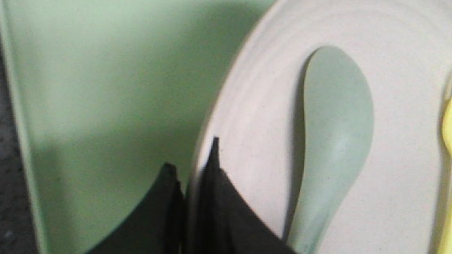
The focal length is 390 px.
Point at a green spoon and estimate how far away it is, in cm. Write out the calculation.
Pixel: (338, 108)
Edge pixels: (325, 228), (344, 53)
Span in the image = √((344 - 325)² + (228 - 53)²) = 176 px
True span ≈ 8.1 cm
Depth = focal length · true span / span in the image = 390 · 8.1 / 176 = 17.9 cm
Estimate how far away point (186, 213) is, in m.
0.11
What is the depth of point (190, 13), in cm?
24.4
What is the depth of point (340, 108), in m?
0.18
